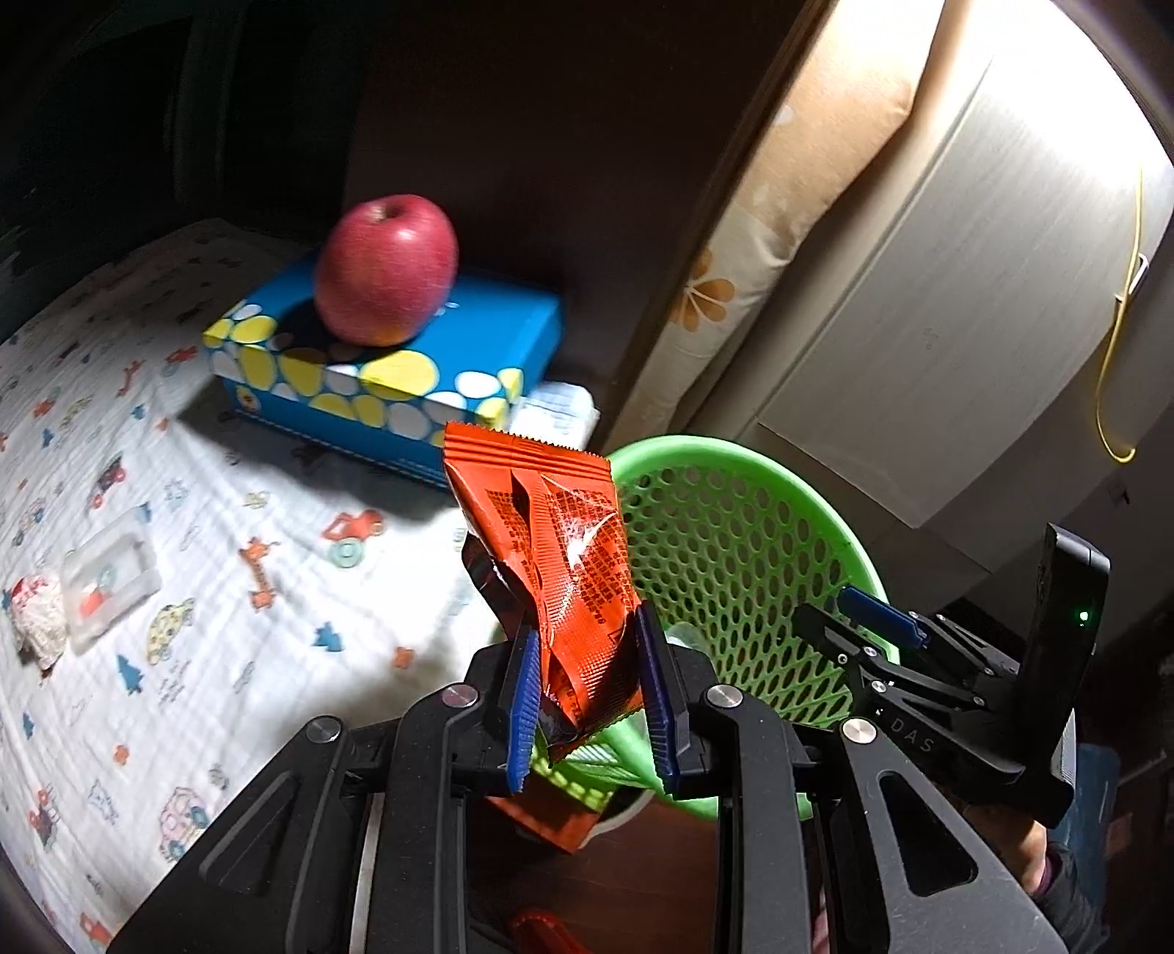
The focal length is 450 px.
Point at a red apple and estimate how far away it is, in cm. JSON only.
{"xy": [385, 273], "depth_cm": 18.8}
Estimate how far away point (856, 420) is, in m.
0.540
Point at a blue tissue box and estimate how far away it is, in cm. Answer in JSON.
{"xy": [381, 405], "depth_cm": 22.3}
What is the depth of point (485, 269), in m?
0.310
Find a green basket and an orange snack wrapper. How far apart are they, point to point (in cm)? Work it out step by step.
Green basket: pixel (731, 541), depth ≈ 38.9 cm
Orange snack wrapper: pixel (544, 551), depth ≈ 11.4 cm
Offset in the image plane ≈ 14.3 cm
Depth offset = 38.9 − 11.4 = 27.5 cm
Total distance = √(offset in the image plane² + depth offset²) = √(14.3² + 27.5²) = 31.0 cm
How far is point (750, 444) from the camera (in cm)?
63.6
